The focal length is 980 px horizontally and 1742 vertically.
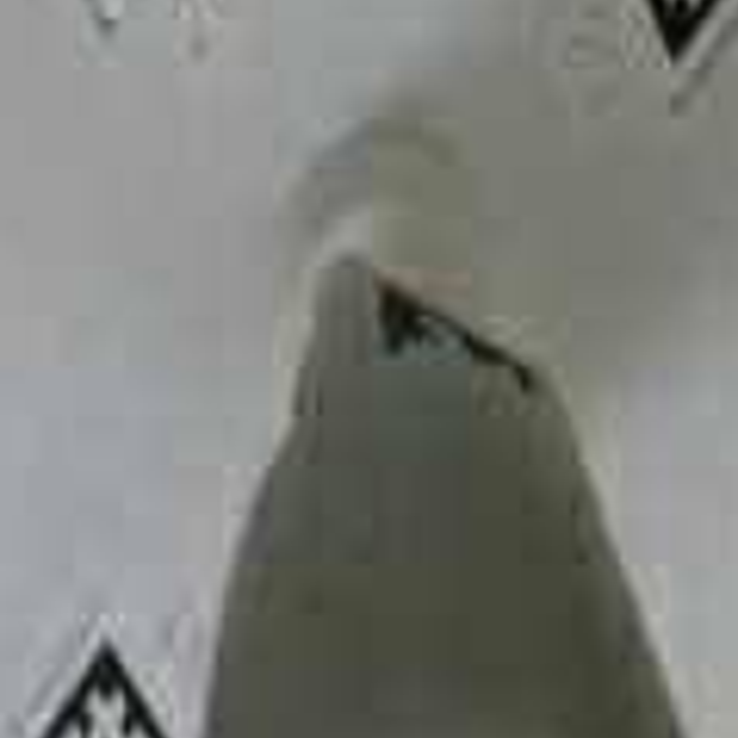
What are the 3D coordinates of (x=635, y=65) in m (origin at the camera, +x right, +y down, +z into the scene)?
(0.043, -0.028, 0.158)

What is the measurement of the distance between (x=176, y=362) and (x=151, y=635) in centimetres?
2.8

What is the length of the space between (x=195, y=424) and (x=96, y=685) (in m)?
0.032

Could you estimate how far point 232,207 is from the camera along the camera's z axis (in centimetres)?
15.8

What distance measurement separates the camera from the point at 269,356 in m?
0.160

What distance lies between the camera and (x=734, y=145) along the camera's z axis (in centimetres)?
16.2

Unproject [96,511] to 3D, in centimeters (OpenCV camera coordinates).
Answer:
(-4.6, 1.3, 16.5)

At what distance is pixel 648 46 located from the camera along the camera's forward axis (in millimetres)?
158

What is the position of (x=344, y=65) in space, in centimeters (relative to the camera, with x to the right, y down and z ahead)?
(-0.4, -2.7, 15.5)

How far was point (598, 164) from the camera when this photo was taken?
0.527 ft

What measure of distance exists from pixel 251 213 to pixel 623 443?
0.068m

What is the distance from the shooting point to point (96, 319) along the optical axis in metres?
0.159

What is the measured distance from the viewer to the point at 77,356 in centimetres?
16.0

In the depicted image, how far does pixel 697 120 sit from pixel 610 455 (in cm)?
3.5

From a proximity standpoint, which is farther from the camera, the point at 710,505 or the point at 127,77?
the point at 710,505

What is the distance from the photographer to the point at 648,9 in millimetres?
157

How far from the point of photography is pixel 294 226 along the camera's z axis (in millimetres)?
156

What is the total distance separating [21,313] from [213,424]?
0.105ft

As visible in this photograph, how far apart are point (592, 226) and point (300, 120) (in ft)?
0.162
